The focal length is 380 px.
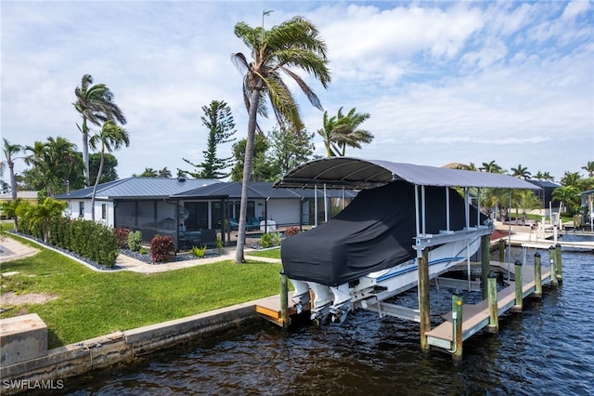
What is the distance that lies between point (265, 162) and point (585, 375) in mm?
36530

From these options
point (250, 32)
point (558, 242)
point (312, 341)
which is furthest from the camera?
point (558, 242)

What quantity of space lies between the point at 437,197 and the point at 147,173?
7185cm

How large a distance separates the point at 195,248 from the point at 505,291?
38.5 feet

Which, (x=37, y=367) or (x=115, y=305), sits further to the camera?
(x=115, y=305)

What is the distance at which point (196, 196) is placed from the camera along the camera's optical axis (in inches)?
691

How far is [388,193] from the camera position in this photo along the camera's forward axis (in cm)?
908

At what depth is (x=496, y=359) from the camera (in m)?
8.05

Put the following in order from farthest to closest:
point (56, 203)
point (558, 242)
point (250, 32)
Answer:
point (558, 242), point (56, 203), point (250, 32)

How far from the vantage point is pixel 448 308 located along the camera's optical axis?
36.5 feet

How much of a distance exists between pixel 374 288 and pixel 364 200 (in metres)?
2.34

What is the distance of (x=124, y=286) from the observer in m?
10.8

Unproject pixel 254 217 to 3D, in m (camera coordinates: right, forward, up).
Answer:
(-3.06, 27.22, -1.38)

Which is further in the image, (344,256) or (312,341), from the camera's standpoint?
(312,341)

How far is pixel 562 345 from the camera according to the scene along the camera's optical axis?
888 centimetres

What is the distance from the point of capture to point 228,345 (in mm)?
8578

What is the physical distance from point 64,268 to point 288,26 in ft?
38.3

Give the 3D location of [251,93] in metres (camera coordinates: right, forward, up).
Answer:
(-1.74, 14.51, 4.03)

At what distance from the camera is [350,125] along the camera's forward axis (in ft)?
93.8

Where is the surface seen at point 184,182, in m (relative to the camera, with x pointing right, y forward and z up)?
(-7.80, 26.00, 1.06)

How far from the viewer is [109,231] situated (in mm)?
14219

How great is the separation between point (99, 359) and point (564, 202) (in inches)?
2048

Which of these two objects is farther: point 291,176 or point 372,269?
point 291,176
